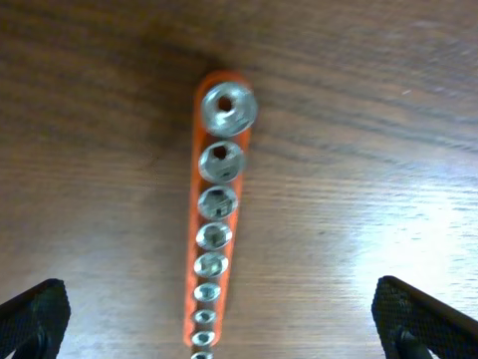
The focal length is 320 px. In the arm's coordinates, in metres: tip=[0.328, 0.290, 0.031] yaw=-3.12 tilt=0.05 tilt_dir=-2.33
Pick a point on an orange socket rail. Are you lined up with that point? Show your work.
Orange socket rail: pixel (205, 139)
Spot straight below the gripper: (218, 250)
Error right in the picture ≈ -0.004 m
Error up in the picture ≈ 0.040 m
Picture right, in the arm's axes = (cos(yaw), sin(yaw)) = (cos(-3.12), sin(-3.12)) = (-1.000, -0.022)
Picture up, in the arm's axes = (-sin(yaw), cos(yaw)) = (0.022, -1.000)
Move = error right × picture right + error up × picture up = -0.004 × (-1.000, -0.022) + 0.040 × (0.022, -1.000) = (0.005, -0.040) m
Goal = tip + move = (0.328, 0.290) + (0.005, -0.040) = (0.333, 0.250) m
Distance to move = √(0.005² + (-0.040)²) = 0.040 m
Lined up (within 0.02 m)? 0.040 ≥ 0.02, so no
